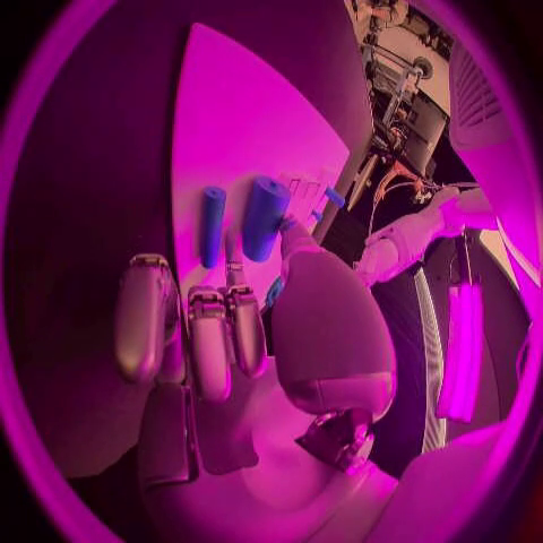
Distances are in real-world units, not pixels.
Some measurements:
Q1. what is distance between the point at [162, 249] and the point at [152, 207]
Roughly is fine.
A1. Best guess: 3cm.

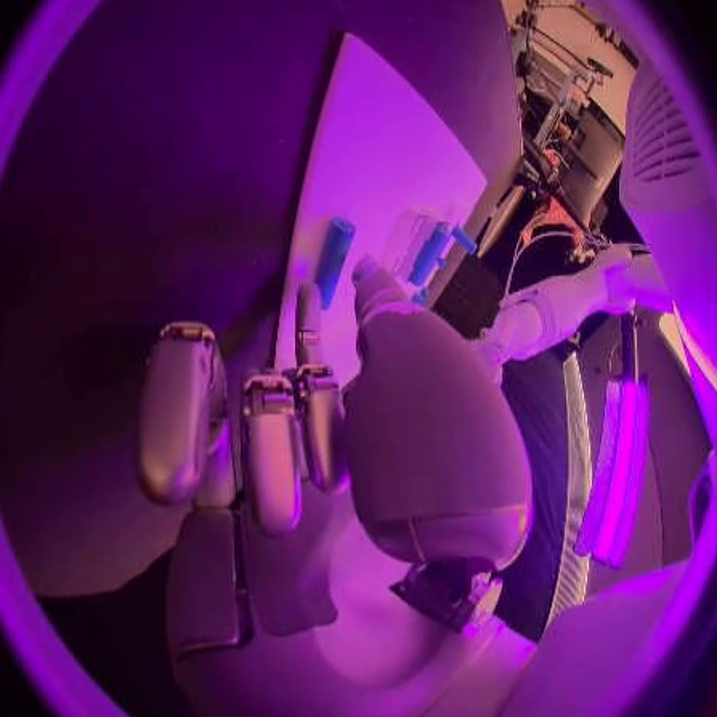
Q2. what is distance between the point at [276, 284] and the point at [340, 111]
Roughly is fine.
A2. Best guess: 8cm.

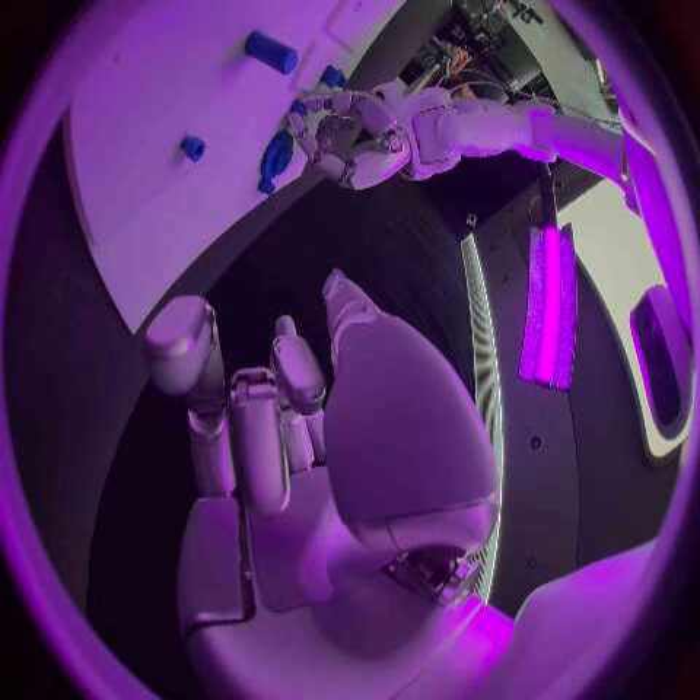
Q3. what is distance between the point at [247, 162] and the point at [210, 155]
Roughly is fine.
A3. Best guess: 7cm.

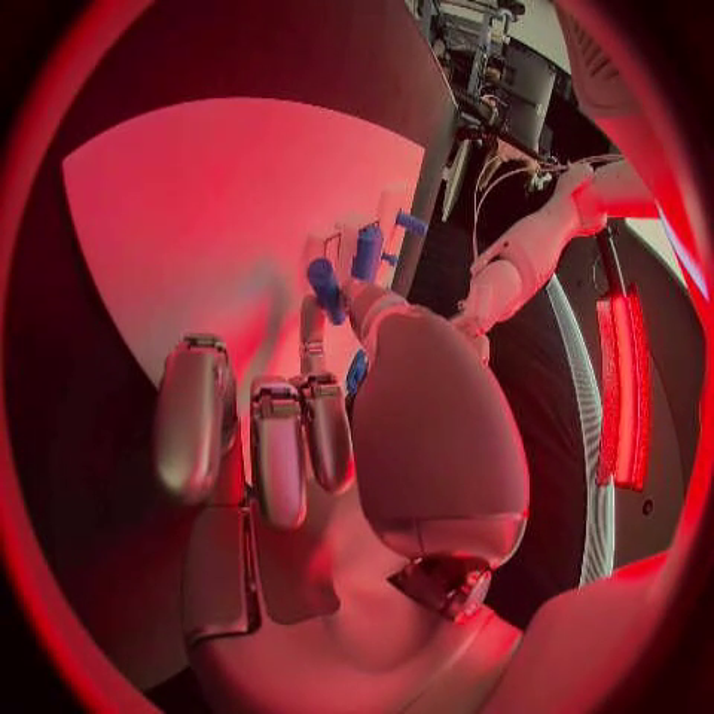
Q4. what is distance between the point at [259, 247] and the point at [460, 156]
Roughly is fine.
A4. Best guess: 172cm.

